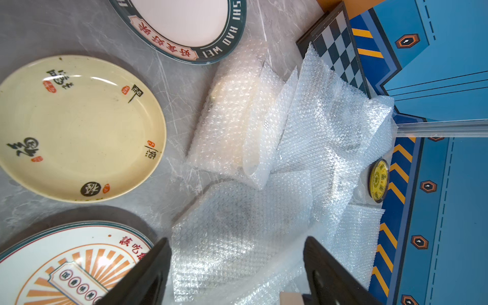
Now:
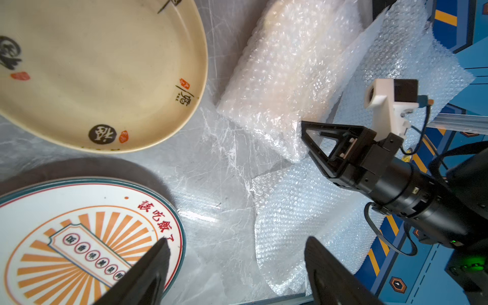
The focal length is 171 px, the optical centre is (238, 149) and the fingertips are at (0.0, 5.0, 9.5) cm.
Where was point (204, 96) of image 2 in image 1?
[169, 149]
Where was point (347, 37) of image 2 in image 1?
[275, 89]
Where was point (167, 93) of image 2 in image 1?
[138, 152]
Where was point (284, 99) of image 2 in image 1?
[238, 144]
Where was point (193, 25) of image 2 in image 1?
[152, 105]
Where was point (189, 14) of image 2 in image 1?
[149, 99]
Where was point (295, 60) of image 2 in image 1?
[243, 113]
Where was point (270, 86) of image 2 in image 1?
[224, 138]
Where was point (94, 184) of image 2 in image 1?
[85, 226]
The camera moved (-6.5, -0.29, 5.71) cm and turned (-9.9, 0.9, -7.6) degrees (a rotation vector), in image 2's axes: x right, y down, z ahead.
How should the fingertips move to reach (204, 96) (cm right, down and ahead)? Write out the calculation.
Match in image 1: (169, 149)
Lens distortion: small
Corrected for the turn = (169, 149) rotated by (9.9, -0.9, 7.6) degrees = (167, 110)
Shift in x = 167 − 204 = -37 px
Pixels from centre = 167 − 238 = -71 px
Depth = (focal length × move right − pixels from centre × move ahead) ÷ shift = (171 × (-6.5) − (-71) × 5.71) ÷ (-37) = (-1111.5 − (-405.41)) ÷ (-37) = -706.09 ÷ (-37) = 19.1 cm
Right of the camera ≈ -3.8 cm
Down from the camera ≈ -5.5 cm
Offset = (right, down, depth) − fingertips = (-3.8, -5.5, 19.1) − (0.0, 5.0, 9.5) = (-3.8, -10.5, 9.6) cm
Between the fingers? no
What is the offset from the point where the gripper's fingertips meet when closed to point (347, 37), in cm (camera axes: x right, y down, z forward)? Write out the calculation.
Match in image 1: (275, 89)
Lens distortion: small
Corrected for the turn = (275, 89) rotated by (9.9, -0.9, 7.6) degrees = (285, 60)
Shift in x = 285 − 347 = -62 px
Pixels from centre = 285 − 238 = 47 px
Depth = (focal length × move right − pixels from centre × move ahead) ÷ shift = (171 × (-6.5) − 47 × 5.71) ÷ (-62) = (-1111.5 − 268.37) ÷ (-62) = -1379.87 ÷ (-62) = 22.3 cm
Right of the camera ≈ 14.3 cm
Down from the camera ≈ -13.7 cm
Offset = (right, down, depth) − fingertips = (14.3, -13.7, 22.3) − (0.0, 5.0, 9.5) = (14.3, -18.7, 12.8) cm
Between the fingers? no
